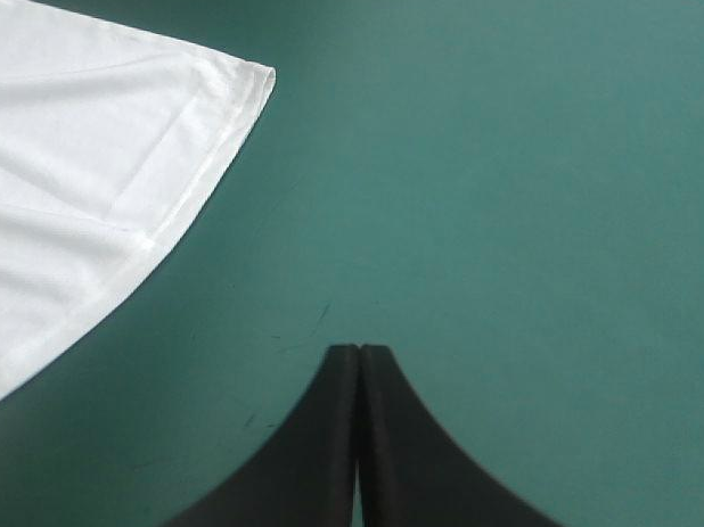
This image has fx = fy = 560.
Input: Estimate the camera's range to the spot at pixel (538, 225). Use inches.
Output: 16.9
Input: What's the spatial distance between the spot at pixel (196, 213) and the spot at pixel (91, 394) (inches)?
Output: 5.4
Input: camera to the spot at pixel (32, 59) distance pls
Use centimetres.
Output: 43.5
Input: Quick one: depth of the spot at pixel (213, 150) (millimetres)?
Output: 424
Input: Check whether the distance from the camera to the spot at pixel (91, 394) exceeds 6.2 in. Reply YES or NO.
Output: YES
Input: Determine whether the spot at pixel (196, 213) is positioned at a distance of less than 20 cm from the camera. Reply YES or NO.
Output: NO
